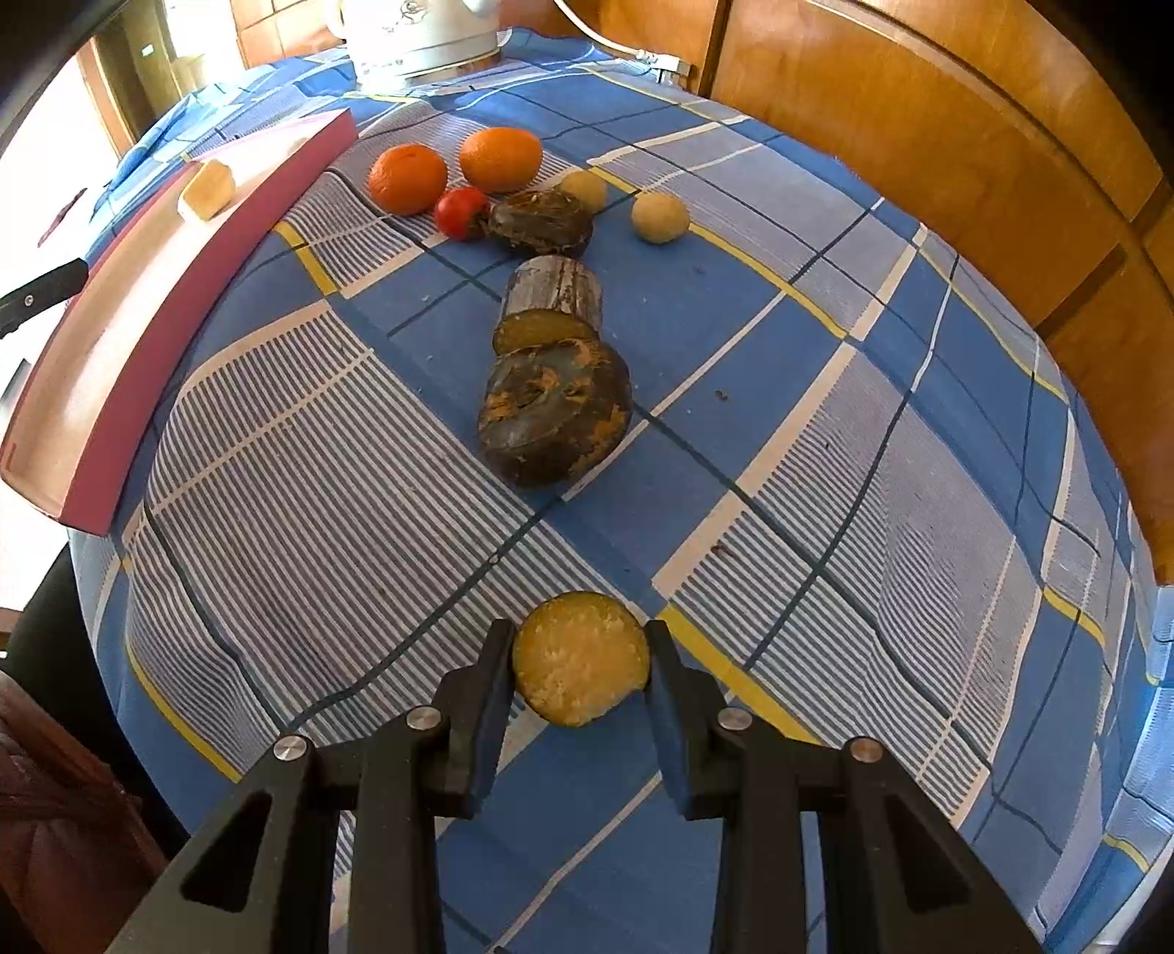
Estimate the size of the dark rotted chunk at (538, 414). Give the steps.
Physical size ≈ 4.4 cm
Edges: (478, 425), (631, 399)
Apparent size = √((631 − 478)² + (425 − 399)²) = 155 px
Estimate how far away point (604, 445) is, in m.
0.12
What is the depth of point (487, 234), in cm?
16.5
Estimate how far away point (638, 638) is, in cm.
10.7
